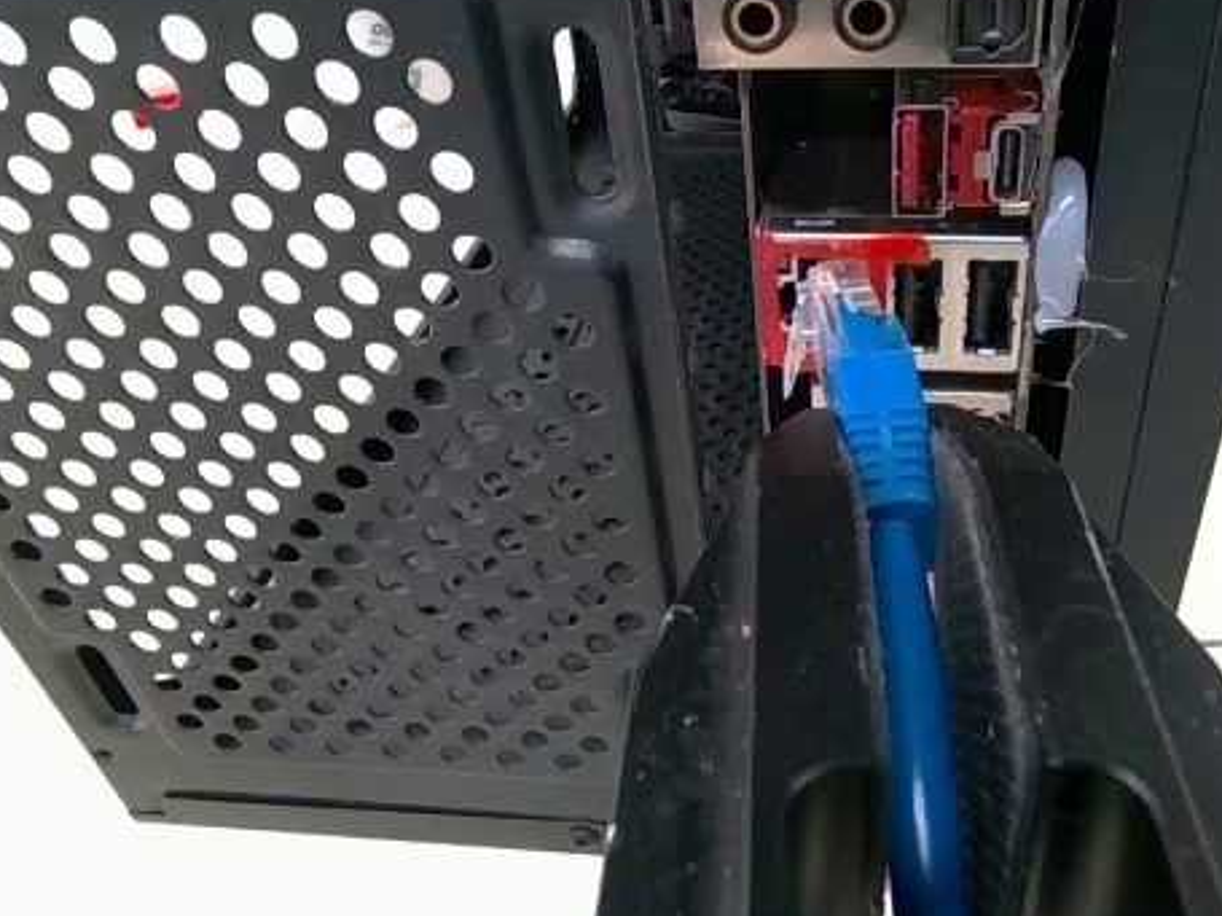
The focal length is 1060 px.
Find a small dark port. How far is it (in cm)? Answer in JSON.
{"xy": [989, 321], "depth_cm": 13.3}
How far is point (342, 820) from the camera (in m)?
0.20
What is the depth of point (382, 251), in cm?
12.8
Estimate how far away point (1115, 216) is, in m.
0.12
